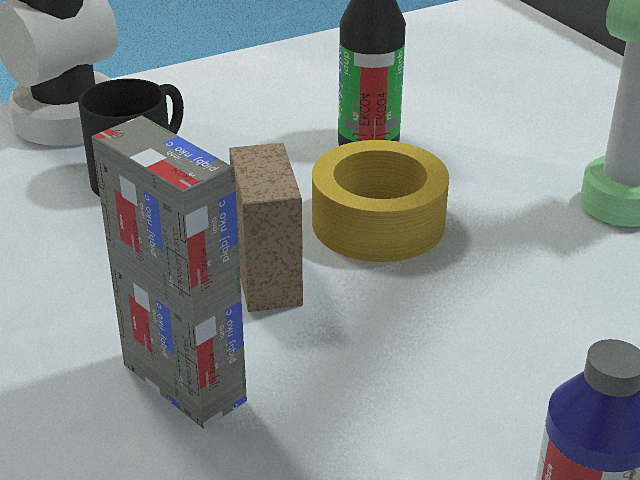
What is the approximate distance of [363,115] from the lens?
928mm

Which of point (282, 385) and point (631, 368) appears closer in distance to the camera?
point (631, 368)

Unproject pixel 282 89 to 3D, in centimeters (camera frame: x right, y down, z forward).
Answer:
(-3.9, -15.5, 106.5)

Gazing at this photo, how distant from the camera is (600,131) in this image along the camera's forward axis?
39.12 inches

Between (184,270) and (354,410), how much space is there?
16.2 centimetres

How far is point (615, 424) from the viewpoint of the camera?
53.0 cm

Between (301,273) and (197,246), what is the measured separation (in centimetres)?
17.5

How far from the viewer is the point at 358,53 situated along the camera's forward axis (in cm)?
89.5

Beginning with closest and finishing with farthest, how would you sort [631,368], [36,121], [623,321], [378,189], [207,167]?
[631,368] → [207,167] → [623,321] → [378,189] → [36,121]

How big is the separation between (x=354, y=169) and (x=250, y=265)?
17.1 centimetres

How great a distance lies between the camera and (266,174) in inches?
29.23

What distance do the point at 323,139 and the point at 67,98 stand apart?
241 millimetres

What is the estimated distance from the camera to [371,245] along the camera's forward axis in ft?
2.659

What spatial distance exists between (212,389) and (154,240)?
110 mm

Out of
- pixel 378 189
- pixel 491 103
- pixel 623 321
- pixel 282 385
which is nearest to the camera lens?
pixel 282 385

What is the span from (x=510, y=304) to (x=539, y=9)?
0.574 metres

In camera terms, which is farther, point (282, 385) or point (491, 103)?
point (491, 103)

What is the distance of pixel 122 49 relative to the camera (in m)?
2.563

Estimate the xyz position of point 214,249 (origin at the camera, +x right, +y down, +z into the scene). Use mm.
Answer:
(-61, 6, 602)

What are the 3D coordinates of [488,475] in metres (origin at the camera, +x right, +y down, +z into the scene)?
(0.104, 0.145, 0.637)

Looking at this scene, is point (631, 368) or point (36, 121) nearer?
point (631, 368)

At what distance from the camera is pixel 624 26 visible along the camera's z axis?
2.567 feet

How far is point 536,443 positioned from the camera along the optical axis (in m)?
0.659
